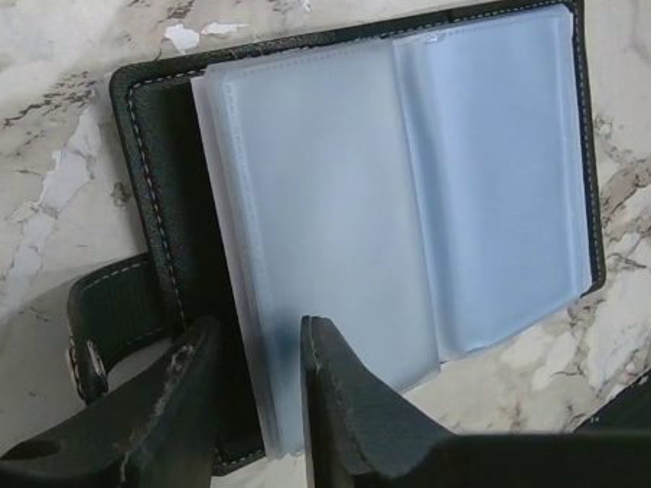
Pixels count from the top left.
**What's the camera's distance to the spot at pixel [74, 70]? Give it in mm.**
130 mm

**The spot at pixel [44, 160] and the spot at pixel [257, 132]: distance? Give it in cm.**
4.6 cm

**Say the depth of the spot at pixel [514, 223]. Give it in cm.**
19.6 cm

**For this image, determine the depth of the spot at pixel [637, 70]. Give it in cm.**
24.4 cm

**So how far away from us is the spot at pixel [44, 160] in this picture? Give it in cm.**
12.9 cm

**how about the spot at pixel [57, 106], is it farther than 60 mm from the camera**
yes

